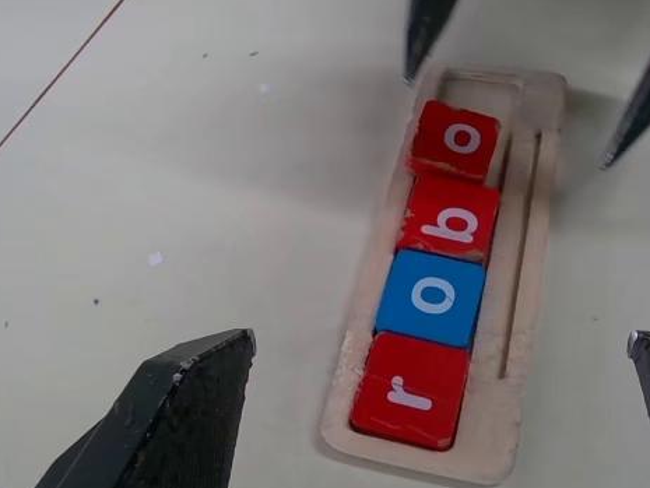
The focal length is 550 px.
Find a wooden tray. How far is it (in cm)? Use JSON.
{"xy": [522, 98], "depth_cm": 22.3}
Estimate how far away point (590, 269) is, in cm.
18.8
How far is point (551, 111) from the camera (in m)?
0.219
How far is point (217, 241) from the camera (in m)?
0.202
